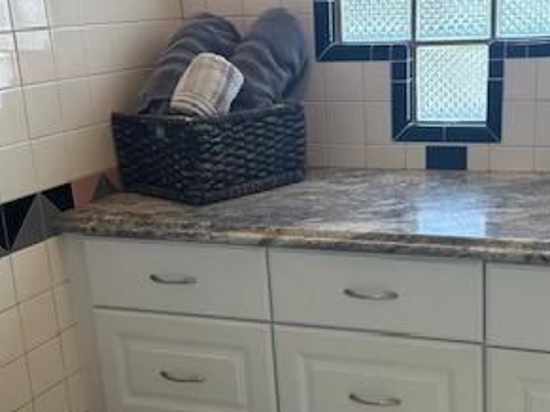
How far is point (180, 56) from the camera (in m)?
2.002
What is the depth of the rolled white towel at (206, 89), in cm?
186.7
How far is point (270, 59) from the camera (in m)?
2.025
